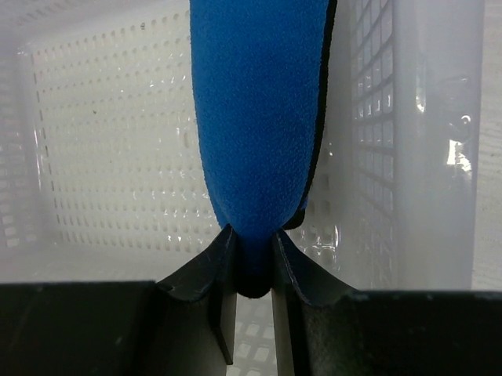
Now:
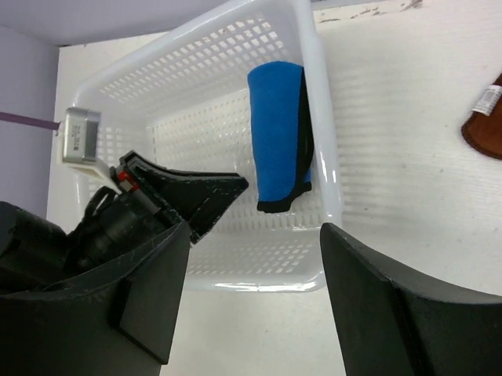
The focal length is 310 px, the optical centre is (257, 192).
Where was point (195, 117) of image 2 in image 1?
[105, 43]
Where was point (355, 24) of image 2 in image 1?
out of view
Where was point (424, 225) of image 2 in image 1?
out of view
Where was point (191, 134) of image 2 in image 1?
[100, 74]
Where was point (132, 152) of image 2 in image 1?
moved
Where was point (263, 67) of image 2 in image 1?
out of view
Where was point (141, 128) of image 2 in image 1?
[8, 53]
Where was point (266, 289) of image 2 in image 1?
out of view
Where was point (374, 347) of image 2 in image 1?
on the gripper
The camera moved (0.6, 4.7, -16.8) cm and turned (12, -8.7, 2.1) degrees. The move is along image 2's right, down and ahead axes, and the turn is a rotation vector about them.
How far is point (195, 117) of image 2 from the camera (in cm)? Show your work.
Match in image 1: (105, 43)
Lens distortion: small
Corrected for the turn = (105, 43) rotated by (-12, 8.7, -2.1) degrees = (164, 127)
Disparity in x = 164 - 195 = -31 px
Pixels from centre = 164 - 257 = -93 px
Depth = (focal length * move right - pixels from centre * move ahead) / disparity = (310 * 0.6 - (-93) * (-16.8)) / (-31) = (186 - 1562.4) / (-31) = -1376.4 / (-31) = 44.4 cm
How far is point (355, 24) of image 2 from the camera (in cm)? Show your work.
Match in image 1: out of view, so can't triangulate
Depth: about 32.6 cm
